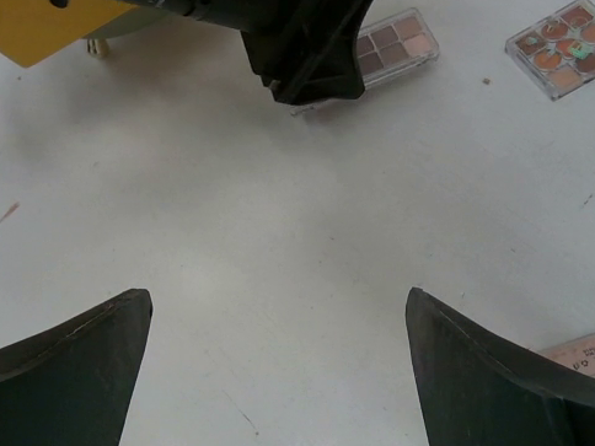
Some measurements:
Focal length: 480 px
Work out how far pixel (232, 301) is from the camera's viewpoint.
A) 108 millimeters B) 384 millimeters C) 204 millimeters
B
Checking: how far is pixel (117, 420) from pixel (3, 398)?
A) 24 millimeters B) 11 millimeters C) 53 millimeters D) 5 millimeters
C
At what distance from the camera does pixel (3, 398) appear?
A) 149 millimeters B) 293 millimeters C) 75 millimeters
C
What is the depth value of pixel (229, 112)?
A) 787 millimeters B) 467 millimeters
B
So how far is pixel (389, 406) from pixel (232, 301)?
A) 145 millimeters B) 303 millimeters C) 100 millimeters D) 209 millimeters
A
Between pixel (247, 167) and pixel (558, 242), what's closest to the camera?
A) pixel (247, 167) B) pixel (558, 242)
B
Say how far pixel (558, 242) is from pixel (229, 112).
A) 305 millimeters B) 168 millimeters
A
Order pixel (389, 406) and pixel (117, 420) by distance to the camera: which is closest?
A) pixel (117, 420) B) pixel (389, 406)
A
